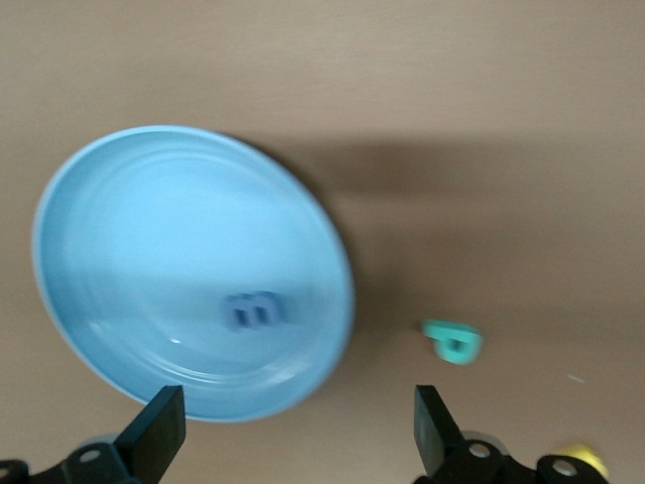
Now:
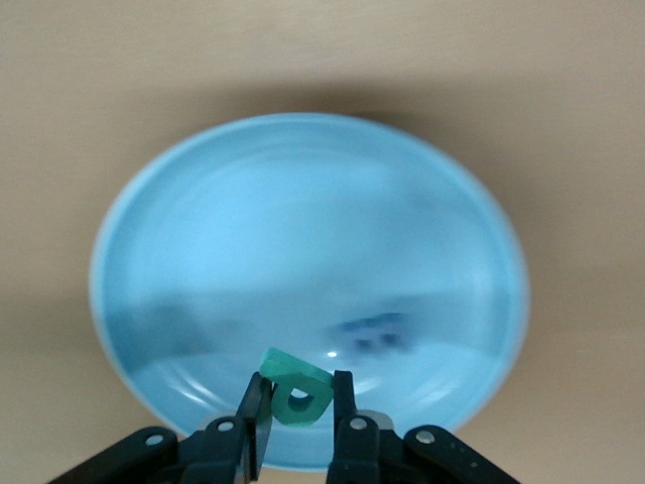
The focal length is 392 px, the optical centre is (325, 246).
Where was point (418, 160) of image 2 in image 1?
[261, 168]
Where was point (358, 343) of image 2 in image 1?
[235, 312]
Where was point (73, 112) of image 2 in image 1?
[37, 117]
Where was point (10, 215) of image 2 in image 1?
out of view
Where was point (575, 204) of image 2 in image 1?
[404, 215]
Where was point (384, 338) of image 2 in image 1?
[255, 310]
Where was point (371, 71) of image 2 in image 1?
[240, 102]
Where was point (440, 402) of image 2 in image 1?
[300, 371]
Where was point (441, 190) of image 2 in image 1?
[283, 191]
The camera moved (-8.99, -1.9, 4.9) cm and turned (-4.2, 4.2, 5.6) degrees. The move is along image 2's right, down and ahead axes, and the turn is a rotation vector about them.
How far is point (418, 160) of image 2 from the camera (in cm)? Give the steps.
In image 1: (261, 168)
Lens distortion: small
Without the rotation = (261, 168) rotated by (4.2, -4.2, -5.6) degrees = (221, 145)
Disparity in x = 221 − 418 = -197 px
Pixels from centre = 221 − 325 = -104 px
Depth = (focal length × move right − pixels from centre × move ahead) ÷ disparity = (392 × (-8.99) − (-104) × 4.9) ÷ (-197) = (-3524.08 − (-509.6)) ÷ (-197) = -3014.48 ÷ (-197) = 15.3 cm
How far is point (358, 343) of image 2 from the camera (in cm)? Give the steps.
In image 1: (235, 312)
Lens distortion: small
Without the rotation = (235, 312) rotated by (4.2, -4.2, -5.6) degrees = (211, 294)
Disparity in x = 211 − 358 = -147 px
Pixels from centre = 211 − 325 = -114 px
Depth = (focal length × move right − pixels from centre × move ahead) ÷ disparity = (392 × (-8.99) − (-114) × 4.9) ÷ (-147) = (-3524.08 − (-558.6)) ÷ (-147) = -2965.48 ÷ (-147) = 20.2 cm
